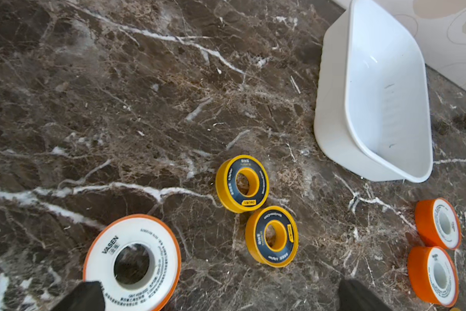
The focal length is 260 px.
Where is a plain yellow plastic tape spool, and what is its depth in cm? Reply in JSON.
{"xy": [243, 164], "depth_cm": 27.1}
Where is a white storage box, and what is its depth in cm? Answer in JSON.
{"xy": [371, 118], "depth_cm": 42.5}
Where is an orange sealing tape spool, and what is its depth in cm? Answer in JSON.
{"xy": [430, 267], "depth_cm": 34.9}
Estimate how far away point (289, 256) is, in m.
0.269
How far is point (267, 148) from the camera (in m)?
0.313
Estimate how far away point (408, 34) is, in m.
0.411
